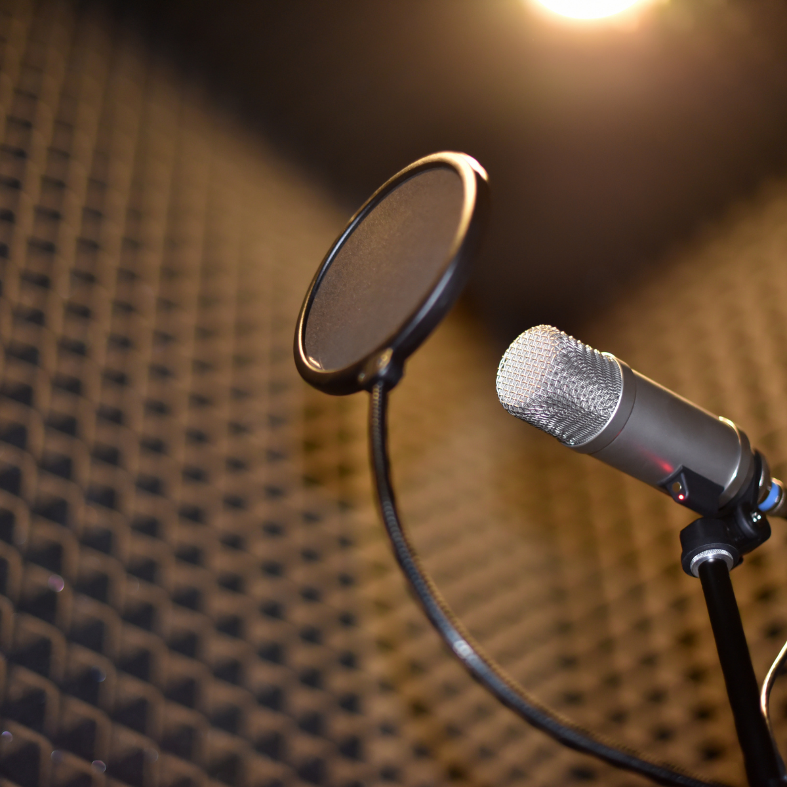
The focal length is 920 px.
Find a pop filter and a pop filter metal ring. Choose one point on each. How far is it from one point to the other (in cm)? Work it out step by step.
Pop filter: at (392, 275), depth ≈ 47.1 cm
Pop filter metal ring: at (428, 304), depth ≈ 43.2 cm
Difference in the image plane ≈ 2.5 cm
Depth difference = 47.1 - 43.2 = 3.9 cm
Distance = sqrt(difference in the image plane^2 + depth difference^2) = sqrt(2.5^2 + 3.9^2) = 4.6 cm
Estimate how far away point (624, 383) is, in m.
0.535
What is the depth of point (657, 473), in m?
0.539
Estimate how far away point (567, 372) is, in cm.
53.6
